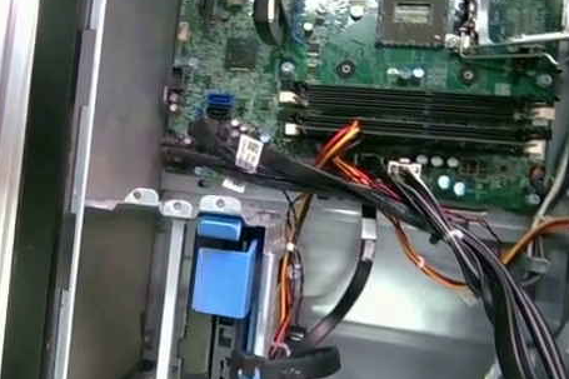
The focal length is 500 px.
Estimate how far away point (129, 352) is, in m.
0.33
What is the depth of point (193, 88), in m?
0.35
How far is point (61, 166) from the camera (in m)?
0.20
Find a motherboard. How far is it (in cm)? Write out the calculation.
Position in the image: (394, 8)
Opposite edges: (180, 3), (559, 50)
Apparent span = √((559 - 180)² + (50 - 3)²) = 382 px
True span ≈ 24.1 cm
Distance = focal length × true span / apparent span = 500 × 24.1 / 382 = 31.5 cm
